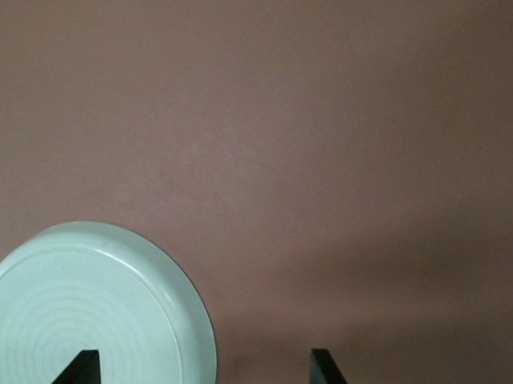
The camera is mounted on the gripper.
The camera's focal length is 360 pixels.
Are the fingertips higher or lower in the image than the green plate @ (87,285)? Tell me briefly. The fingertips are lower in the image.
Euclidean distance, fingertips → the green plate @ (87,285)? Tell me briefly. The green plate @ (87,285) sits 0.101 metres from the gripper's fingertips.
